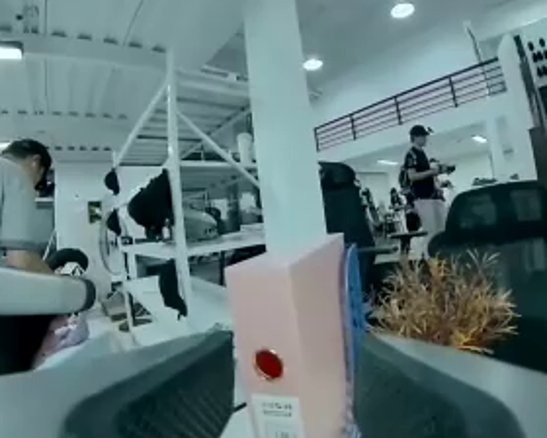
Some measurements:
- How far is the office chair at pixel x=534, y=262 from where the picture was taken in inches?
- roughly 24.7 inches
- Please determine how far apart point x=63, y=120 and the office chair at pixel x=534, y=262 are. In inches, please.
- roughly 201.9 inches
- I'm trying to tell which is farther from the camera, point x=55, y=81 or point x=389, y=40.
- point x=389, y=40
